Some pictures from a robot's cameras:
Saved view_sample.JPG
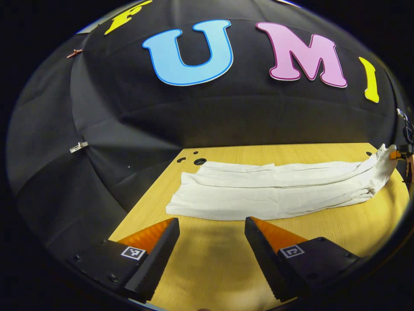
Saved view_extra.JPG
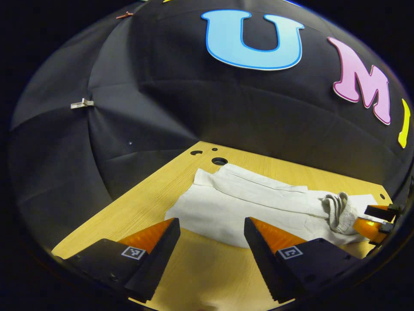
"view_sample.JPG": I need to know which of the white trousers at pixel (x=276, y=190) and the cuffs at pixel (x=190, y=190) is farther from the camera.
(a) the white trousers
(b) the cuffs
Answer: b
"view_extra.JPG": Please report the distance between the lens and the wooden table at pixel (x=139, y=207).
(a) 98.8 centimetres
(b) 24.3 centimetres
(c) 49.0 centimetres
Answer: b
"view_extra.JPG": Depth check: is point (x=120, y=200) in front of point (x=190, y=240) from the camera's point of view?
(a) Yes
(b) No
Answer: b
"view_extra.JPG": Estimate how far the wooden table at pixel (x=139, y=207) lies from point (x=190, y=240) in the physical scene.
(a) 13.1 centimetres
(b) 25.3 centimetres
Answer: a
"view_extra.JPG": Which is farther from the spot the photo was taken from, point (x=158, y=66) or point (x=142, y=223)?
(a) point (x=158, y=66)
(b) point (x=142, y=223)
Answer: a
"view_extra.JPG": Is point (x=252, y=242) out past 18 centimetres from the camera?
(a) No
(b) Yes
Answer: a
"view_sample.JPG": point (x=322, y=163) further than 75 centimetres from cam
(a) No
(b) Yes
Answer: a
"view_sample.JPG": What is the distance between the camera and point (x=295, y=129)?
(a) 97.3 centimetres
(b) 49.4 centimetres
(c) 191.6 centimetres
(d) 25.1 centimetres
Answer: b
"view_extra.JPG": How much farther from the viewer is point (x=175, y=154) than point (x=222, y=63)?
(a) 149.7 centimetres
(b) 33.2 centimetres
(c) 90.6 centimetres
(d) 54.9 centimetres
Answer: b
